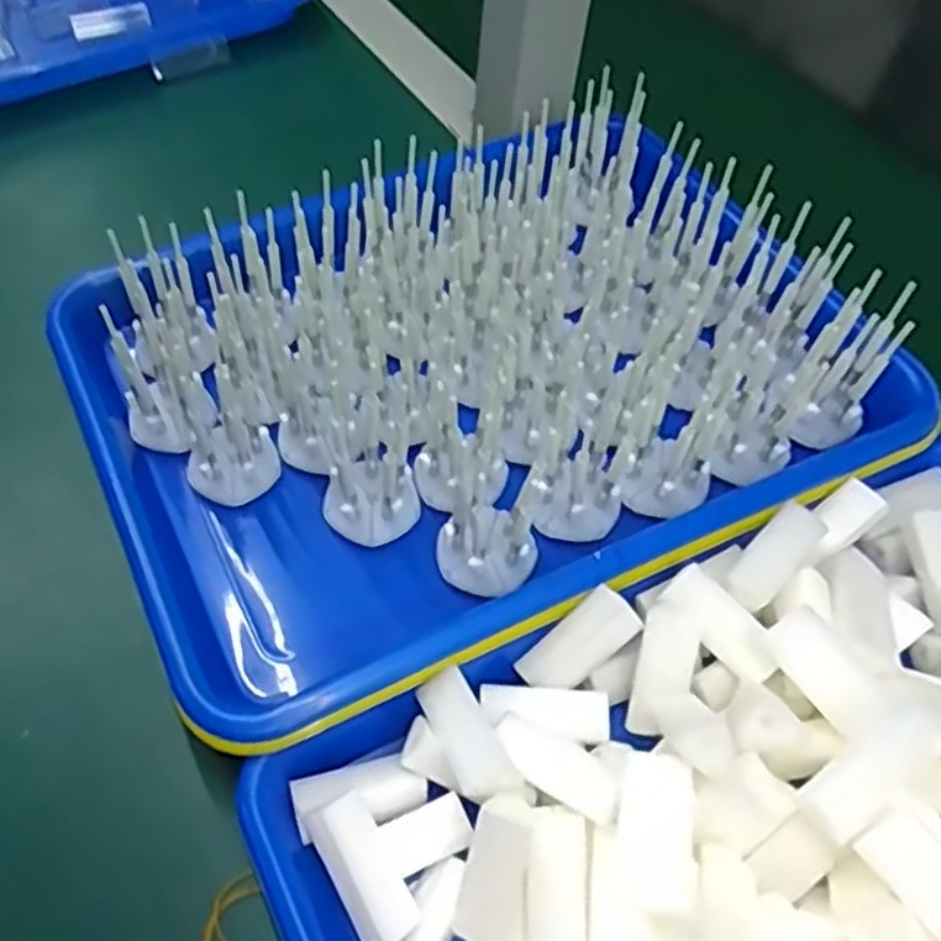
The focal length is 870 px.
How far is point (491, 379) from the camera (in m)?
0.344
